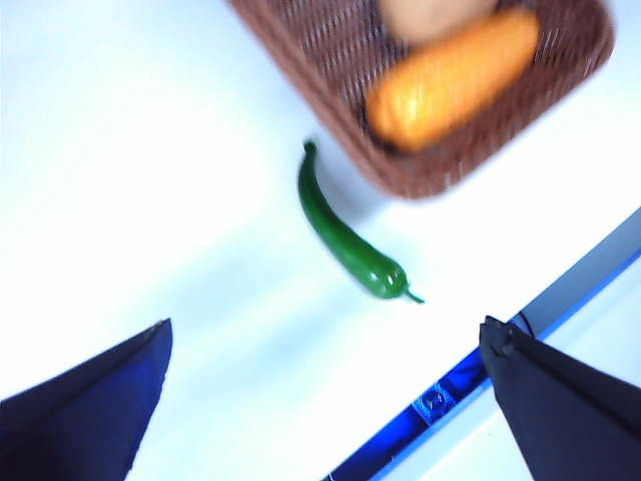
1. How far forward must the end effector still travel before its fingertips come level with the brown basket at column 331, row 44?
Still 28.4 cm.
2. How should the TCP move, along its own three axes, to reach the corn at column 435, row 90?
In the gripper frame, the offset from the fingertips to the corn at column 435, row 90 is 6.8 cm to the right, 6.0 cm up and 19.0 cm forward.
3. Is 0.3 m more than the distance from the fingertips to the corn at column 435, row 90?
Yes.
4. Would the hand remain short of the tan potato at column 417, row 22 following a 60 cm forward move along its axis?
No.
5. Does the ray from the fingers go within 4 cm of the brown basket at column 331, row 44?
No.
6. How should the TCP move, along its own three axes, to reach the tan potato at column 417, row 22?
It's 6.3 cm to the right, 10.3 cm up and 24.1 cm forward in the gripper's frame.
